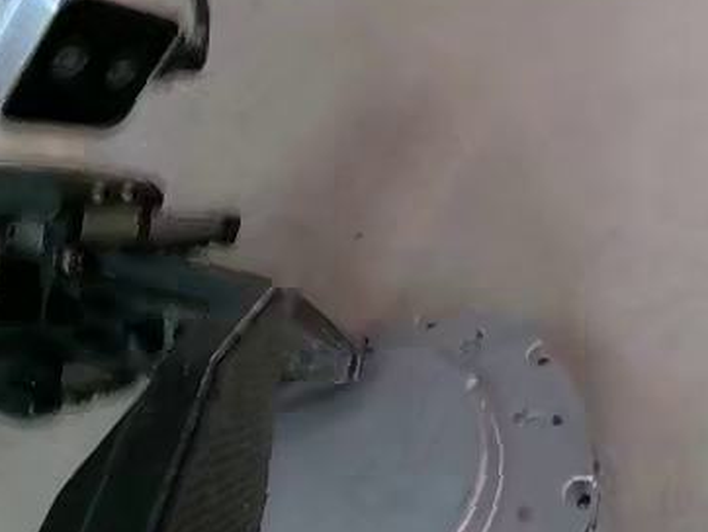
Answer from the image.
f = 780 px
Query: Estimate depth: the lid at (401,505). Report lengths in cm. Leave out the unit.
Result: 17.2
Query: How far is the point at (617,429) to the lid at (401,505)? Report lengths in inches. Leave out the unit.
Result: 2.3
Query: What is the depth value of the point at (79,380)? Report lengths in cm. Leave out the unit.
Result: 19.3
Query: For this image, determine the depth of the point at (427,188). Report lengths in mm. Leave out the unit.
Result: 260
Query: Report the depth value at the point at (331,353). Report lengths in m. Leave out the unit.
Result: 0.186
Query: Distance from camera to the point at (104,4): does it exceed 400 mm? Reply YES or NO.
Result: NO
